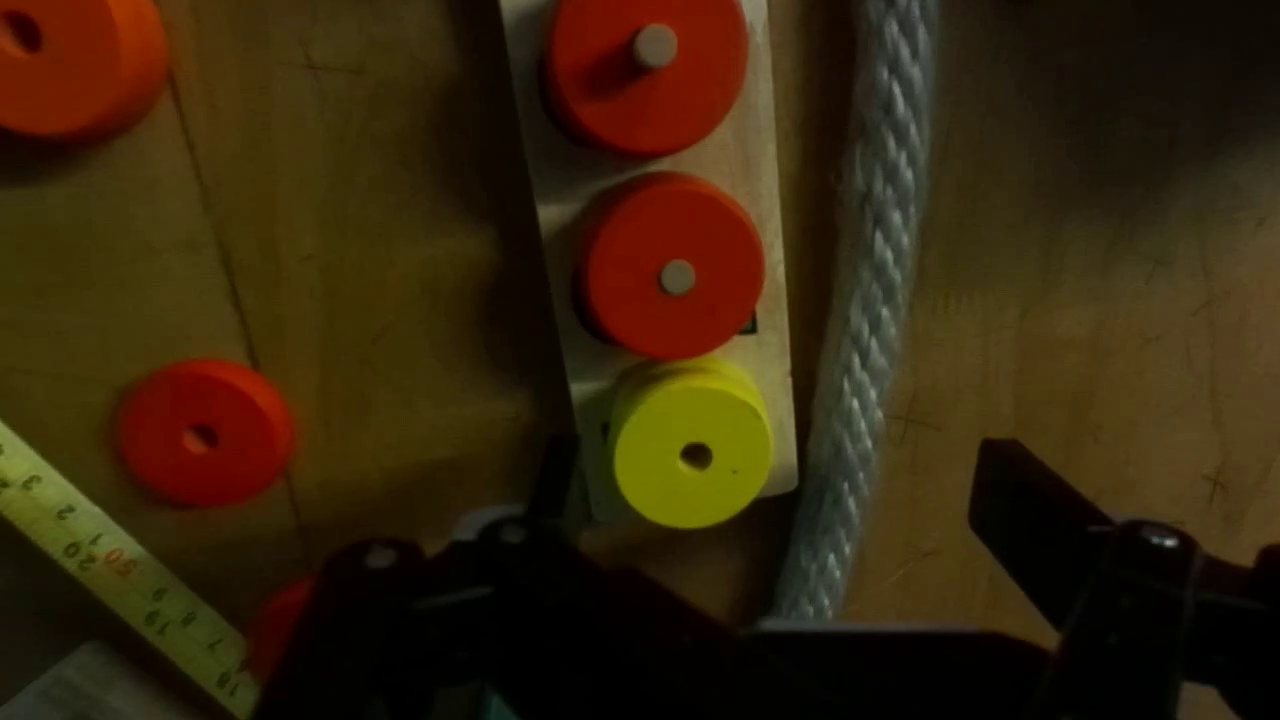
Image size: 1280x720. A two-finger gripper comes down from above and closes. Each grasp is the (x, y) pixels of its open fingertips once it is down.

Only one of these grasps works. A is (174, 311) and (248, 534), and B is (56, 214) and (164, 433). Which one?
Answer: A

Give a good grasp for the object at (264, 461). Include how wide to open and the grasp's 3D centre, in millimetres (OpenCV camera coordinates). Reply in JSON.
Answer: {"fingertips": [[108, 344], [309, 504]], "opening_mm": 59, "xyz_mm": [-105, 16, 179]}

